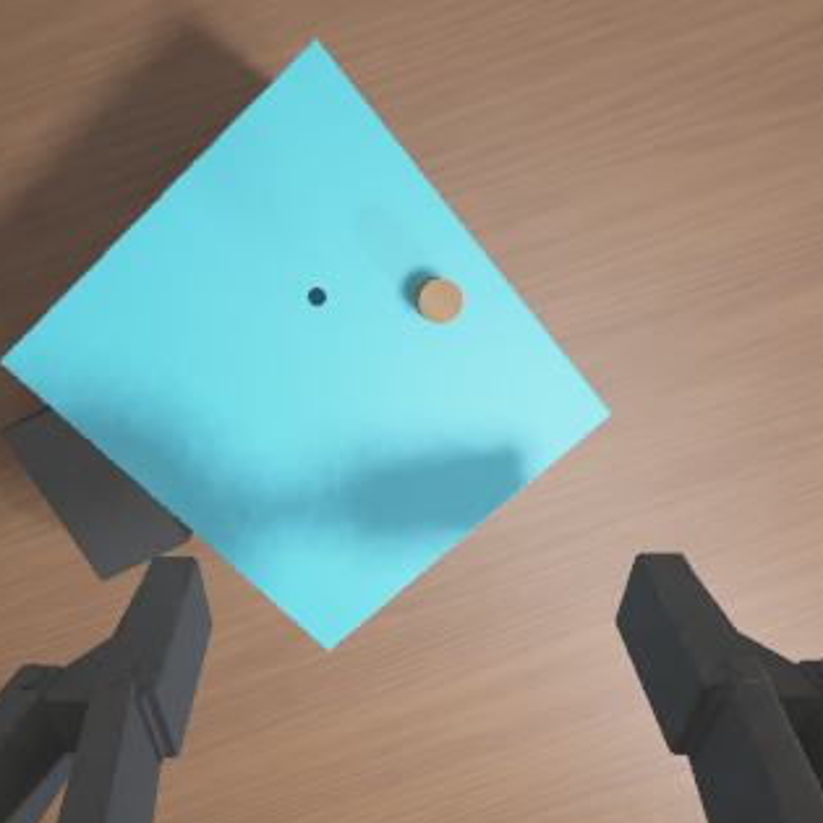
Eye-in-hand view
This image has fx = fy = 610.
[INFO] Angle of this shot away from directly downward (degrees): 17 deg
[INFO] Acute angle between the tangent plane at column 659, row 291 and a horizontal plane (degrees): 0 deg
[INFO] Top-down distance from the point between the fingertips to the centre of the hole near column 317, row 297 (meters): 0.067 m
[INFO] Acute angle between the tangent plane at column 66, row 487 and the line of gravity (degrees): 90 deg
